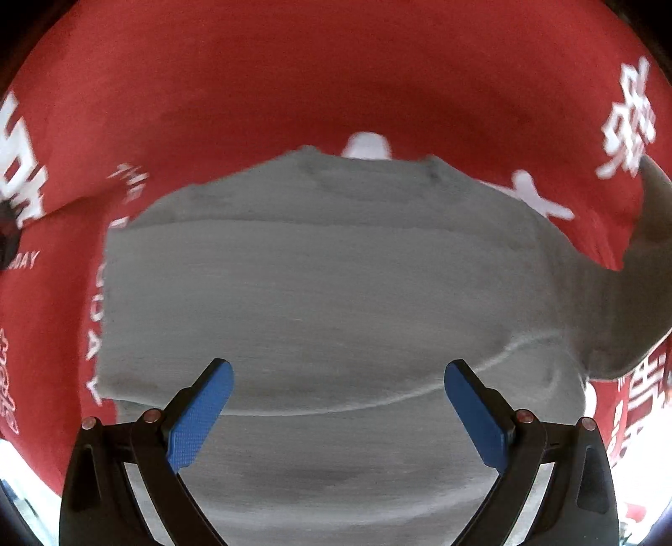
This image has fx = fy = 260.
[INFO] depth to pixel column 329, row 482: 158 millimetres
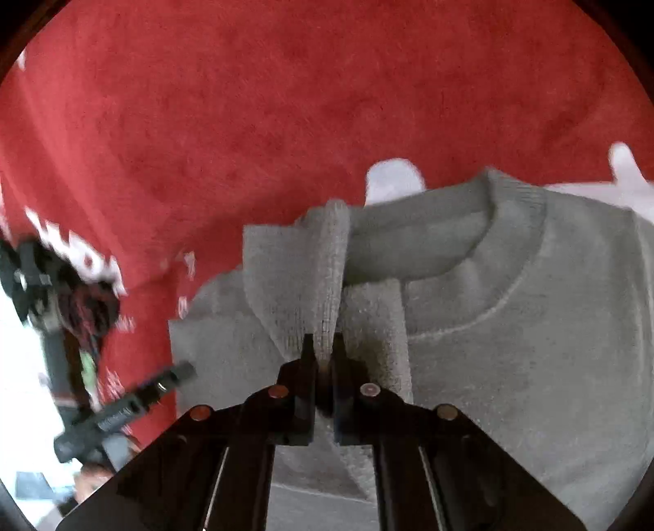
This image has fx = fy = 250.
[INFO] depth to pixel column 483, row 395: 100 millimetres
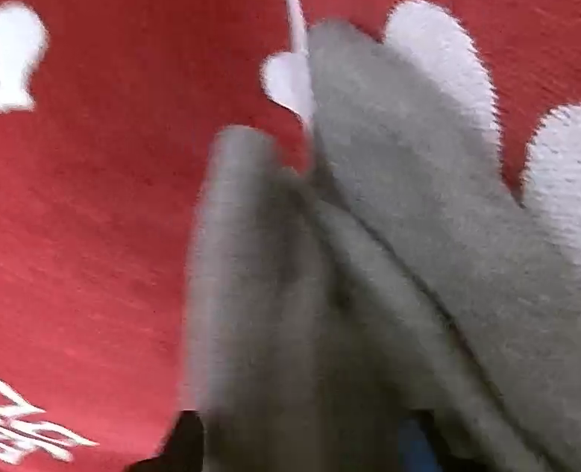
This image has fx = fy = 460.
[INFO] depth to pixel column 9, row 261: 262 millimetres
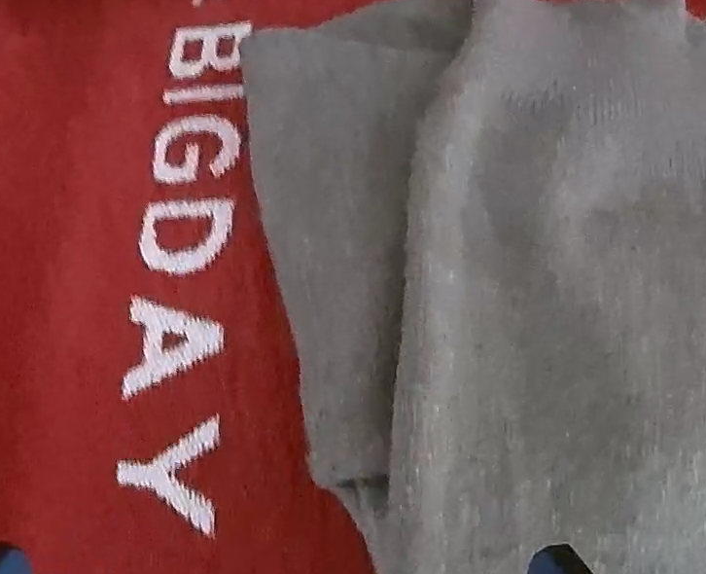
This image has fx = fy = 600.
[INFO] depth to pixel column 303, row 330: 183 millimetres
